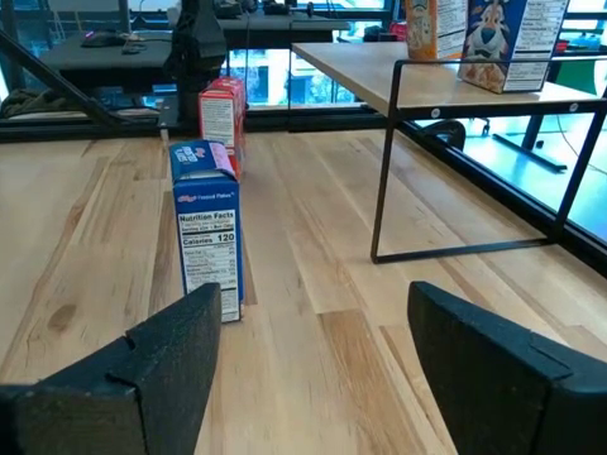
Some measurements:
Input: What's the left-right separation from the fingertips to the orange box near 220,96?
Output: 7.9 centimeters to the left, roughly.
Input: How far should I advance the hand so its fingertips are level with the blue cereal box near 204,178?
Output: 15.4 centimeters in the pointing direction.
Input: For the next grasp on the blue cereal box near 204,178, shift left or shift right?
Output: Left, judging by the image.
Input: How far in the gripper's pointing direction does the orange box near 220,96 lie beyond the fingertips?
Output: The orange box near 220,96 is 38.2 centimeters ahead.
